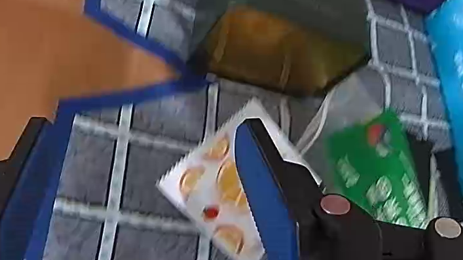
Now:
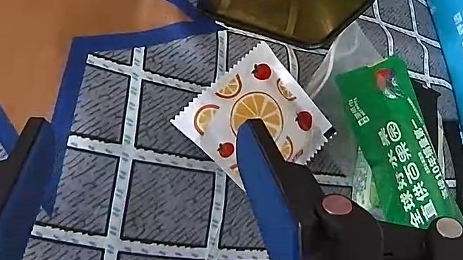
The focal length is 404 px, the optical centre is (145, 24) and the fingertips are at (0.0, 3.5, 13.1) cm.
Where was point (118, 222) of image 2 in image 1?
out of view
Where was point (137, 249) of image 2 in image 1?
out of view
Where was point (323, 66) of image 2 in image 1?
[316, 119]
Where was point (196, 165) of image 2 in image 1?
[181, 227]
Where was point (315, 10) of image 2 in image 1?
[310, 63]
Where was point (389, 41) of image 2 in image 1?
[386, 87]
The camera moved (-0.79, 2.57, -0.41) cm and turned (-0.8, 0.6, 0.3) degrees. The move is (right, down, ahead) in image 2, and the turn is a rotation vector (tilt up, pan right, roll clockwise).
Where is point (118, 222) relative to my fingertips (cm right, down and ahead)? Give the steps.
Match in image 1: out of view, so can't triangulate
Estimated depth ≈ 14.9 cm
Right of the camera ≈ -1.1 cm
Down from the camera ≈ 8.0 cm
From the fingertips = (right, down, depth) - fingertips = (-1.1, 8.0, 14.9) - (0.0, 3.5, 13.1) = (-1.1, 4.5, 1.8) cm
Between the fingers? no
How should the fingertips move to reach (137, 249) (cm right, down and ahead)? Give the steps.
Match in image 1: out of view, so can't triangulate
Estimated depth ≈ 14.5 cm
Right of the camera ≈ -0.3 cm
Down from the camera ≈ 9.0 cm
From the fingertips = (right, down, depth) - fingertips = (-0.3, 9.0, 14.5) - (0.0, 3.5, 13.1) = (-0.3, 5.5, 1.4) cm
Between the fingers? no
